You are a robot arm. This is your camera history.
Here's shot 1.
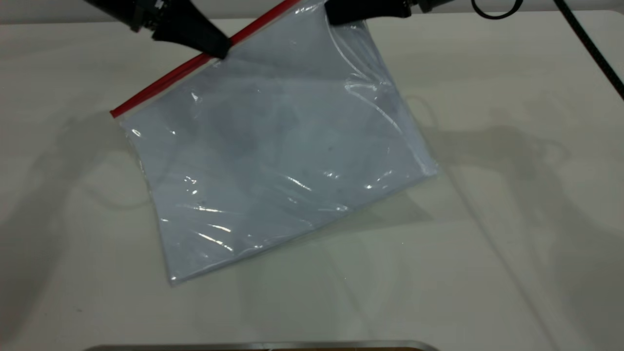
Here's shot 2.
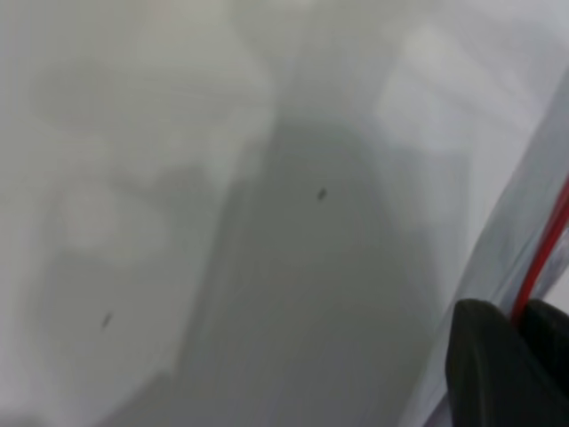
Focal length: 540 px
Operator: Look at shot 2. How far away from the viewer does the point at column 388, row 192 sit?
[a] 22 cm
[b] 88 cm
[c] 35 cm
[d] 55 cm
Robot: [c]
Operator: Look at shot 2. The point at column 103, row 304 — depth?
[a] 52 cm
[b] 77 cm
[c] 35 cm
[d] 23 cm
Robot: [d]
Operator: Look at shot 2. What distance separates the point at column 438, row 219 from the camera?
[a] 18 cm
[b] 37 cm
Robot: [b]
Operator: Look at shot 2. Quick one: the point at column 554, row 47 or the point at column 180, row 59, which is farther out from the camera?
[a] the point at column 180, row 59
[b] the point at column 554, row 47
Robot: [b]
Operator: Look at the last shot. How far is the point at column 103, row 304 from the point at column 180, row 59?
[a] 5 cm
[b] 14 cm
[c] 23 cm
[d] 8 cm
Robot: [b]
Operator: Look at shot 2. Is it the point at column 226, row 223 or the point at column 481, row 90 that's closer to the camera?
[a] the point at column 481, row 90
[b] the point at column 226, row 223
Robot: [b]
